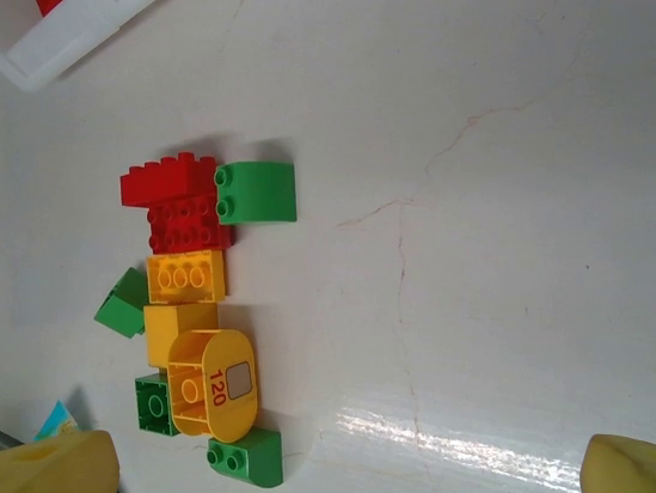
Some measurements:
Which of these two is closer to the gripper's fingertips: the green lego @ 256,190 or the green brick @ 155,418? The green lego.
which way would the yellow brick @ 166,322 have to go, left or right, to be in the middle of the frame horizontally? Right.
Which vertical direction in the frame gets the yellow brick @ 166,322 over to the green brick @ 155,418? Down.
